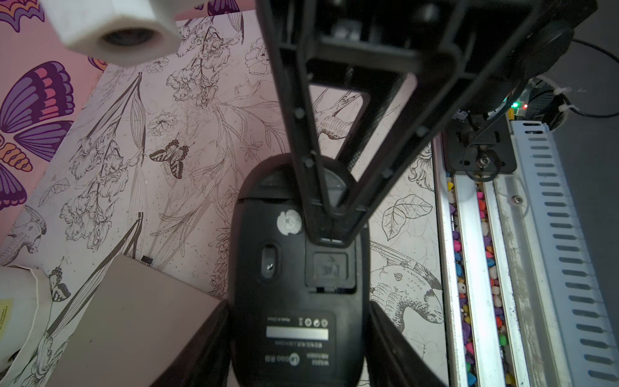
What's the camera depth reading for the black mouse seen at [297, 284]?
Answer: I'd estimate 8.1 centimeters.
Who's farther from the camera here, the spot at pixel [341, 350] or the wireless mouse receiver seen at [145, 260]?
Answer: The wireless mouse receiver seen at [145, 260] sits farther back.
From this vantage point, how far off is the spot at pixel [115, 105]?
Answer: That's 46.2 centimeters.
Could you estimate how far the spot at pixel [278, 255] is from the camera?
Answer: Its depth is about 8.3 centimeters.
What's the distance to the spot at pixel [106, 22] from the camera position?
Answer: The camera is 6.8 centimeters from the spot at pixel [106, 22].
